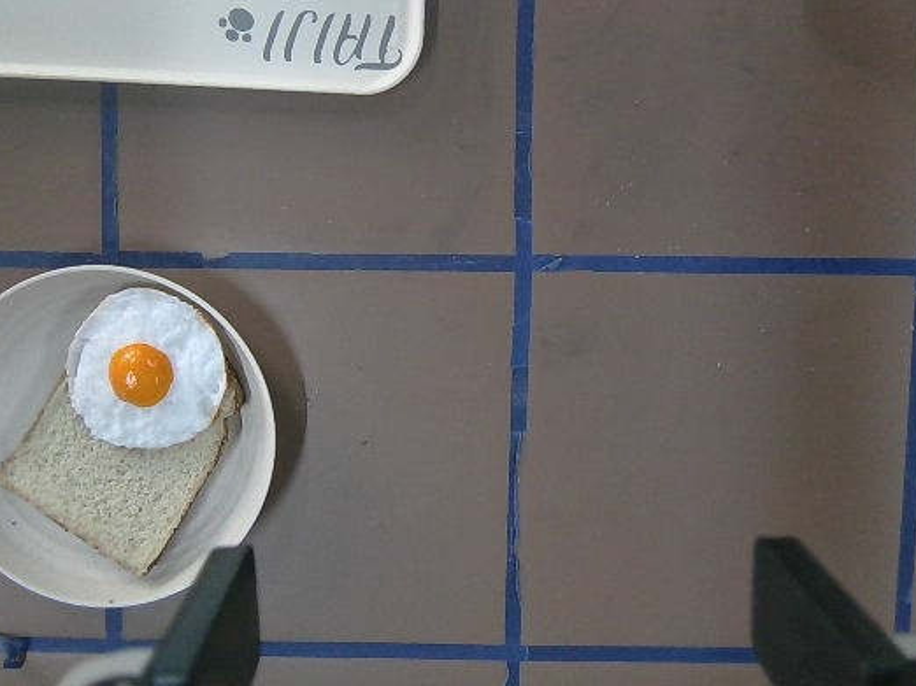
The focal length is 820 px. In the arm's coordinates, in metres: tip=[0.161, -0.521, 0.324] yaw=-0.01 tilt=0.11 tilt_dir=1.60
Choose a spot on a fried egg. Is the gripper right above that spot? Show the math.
Fried egg: at (144, 369)
Spot straight below the gripper: (464, 361)
Offset right in the picture ≈ -0.179 m
Offset up in the picture ≈ 0.004 m
Picture right, in the arm's axes = (cos(yaw), sin(yaw)) = (cos(-0.01), sin(-0.01)) = (1.000, -0.010)
Picture up, in the arm's axes = (-sin(yaw), cos(yaw)) = (0.010, 1.000)
Move = offset right · picture right + offset up · picture up = -0.179 · (1.000, -0.010) + 0.004 · (0.010, 1.000) = (-0.179, 0.006) m
New position = tip + move = (0.161, -0.521) + (-0.179, 0.006) = (-0.018, -0.515) m
Length of the move = √((-0.179)² + 0.006²) = 0.179 m
Lined up (within 0.02 m)? 0.179 ≥ 0.02, so no
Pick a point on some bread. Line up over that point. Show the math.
Bread: at (125, 500)
Spot straight below the gripper: (464, 361)
Offset right in the picture ≈ -0.199 m
Offset up in the picture ≈ -0.075 m
Picture right, in the arm's axes = (cos(yaw), sin(yaw)) = (cos(-0.01), sin(-0.01)) = (1.000, -0.010)
Picture up, in the arm's axes = (-sin(yaw), cos(yaw)) = (0.010, 1.000)
Move = offset right · picture right + offset up · picture up = -0.199 · (1.000, -0.010) + (-0.075) · (0.010, 1.000) = (-0.200, -0.073) m
New position = tip + move = (0.161, -0.521) + (-0.200, -0.073) = (-0.039, -0.594) m
Length of the move = √((-0.200)² + (-0.073)²) = 0.213 m
Lined up already (within 0.02 m)? 0.213 ≥ 0.02, so no
